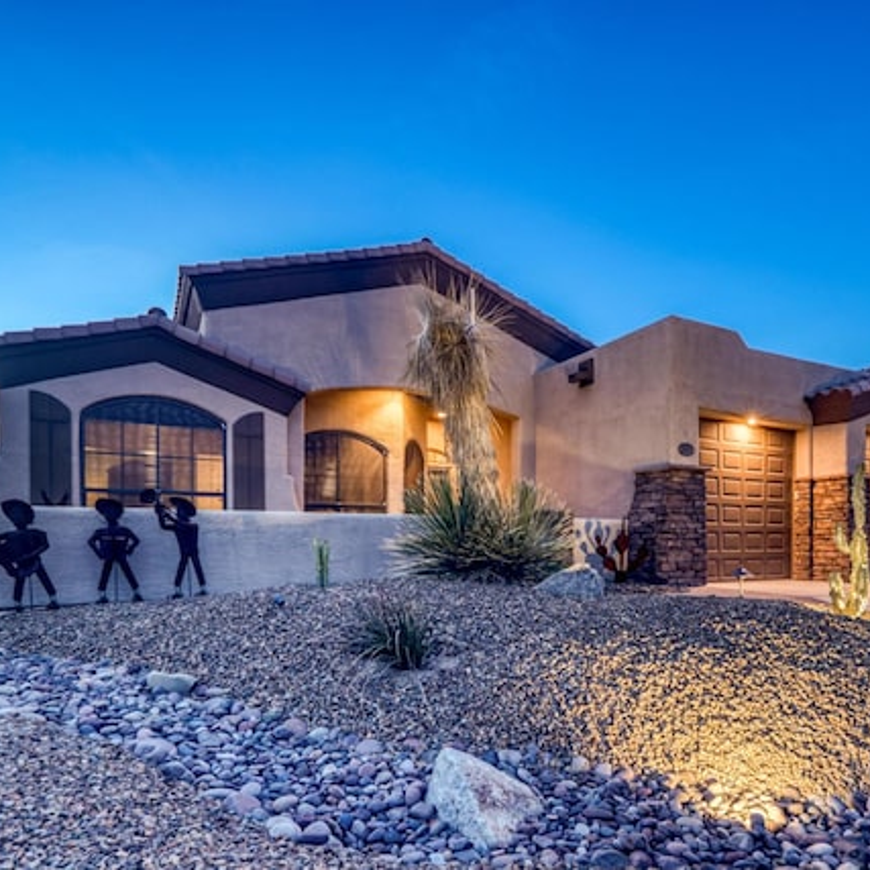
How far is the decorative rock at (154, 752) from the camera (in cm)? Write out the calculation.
Opposite edges: (134, 744), (175, 754)
Actual size ≈ 26.5 cm
Apparent size = √((175 − 134)² + (754 − 744)²) = 42 px
Focal length ≈ 610 px
Depth = focal length × actual size / apparent size = 610 × 26.5 / 42 = 384.9 cm
